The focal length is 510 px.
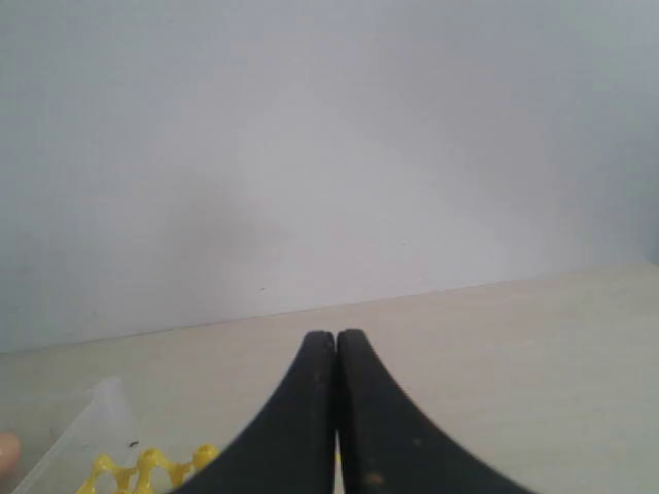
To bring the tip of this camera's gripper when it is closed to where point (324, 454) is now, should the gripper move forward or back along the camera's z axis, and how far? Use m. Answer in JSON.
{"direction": "back", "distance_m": 0.049}

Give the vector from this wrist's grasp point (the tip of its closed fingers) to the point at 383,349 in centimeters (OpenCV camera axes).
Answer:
(6.2, 10.8, 46.2)

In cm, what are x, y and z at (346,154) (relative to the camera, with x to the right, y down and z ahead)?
(2.3, -8.8, 62.9)

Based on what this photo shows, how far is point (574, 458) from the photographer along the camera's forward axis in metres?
0.39

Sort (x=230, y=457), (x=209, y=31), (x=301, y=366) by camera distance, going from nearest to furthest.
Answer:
1. (x=230, y=457)
2. (x=301, y=366)
3. (x=209, y=31)

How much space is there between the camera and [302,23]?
1.884ft

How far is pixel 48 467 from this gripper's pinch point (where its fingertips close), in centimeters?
37.9

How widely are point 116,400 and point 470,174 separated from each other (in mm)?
473

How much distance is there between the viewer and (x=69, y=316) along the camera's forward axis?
2.329 feet

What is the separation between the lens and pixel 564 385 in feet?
1.56

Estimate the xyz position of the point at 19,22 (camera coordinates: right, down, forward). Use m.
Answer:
(-0.347, -0.229, 0.575)

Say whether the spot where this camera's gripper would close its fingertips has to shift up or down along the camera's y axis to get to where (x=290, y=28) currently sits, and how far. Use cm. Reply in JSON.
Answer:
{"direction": "up", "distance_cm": 25.7}

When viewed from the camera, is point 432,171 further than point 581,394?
Yes

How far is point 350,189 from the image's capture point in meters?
0.65

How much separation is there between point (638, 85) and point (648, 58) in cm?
3.2

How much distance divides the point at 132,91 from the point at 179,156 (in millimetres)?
91

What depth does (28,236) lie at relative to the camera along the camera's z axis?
2.180 ft

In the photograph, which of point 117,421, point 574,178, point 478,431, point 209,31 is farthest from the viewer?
point 574,178

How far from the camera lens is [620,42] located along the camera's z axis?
0.59m

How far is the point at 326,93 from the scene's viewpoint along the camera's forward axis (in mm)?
602

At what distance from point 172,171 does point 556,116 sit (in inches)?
18.74

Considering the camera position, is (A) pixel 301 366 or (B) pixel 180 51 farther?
(B) pixel 180 51

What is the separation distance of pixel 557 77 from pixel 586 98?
45 mm

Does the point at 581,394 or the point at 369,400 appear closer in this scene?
the point at 369,400

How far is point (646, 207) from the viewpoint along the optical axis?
2.177 ft

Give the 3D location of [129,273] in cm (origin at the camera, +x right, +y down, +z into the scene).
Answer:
(-26.7, 6.4, 68.6)

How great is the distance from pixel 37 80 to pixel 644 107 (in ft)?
2.36
